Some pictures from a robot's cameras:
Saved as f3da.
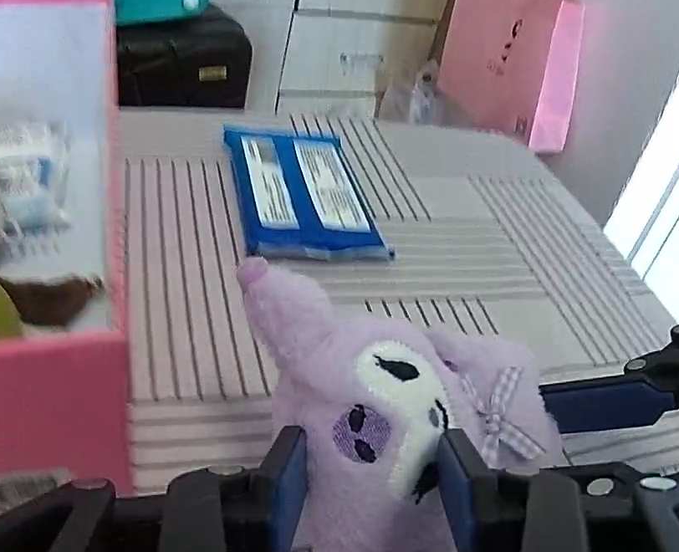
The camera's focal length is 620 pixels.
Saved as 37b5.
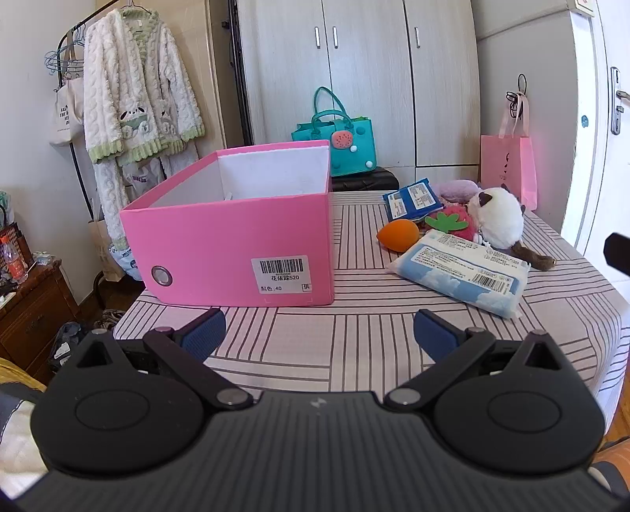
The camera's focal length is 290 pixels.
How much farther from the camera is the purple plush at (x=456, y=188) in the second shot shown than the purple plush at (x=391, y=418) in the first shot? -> 25.6 centimetres.
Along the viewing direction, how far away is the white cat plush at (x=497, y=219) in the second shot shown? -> Around 31.3 centimetres.
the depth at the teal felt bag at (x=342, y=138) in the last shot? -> Around 100.5 centimetres.
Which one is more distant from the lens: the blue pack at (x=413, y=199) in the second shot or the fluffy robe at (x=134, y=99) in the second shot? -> The fluffy robe.
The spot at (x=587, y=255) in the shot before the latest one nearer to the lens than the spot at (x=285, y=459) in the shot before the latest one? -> Nope.
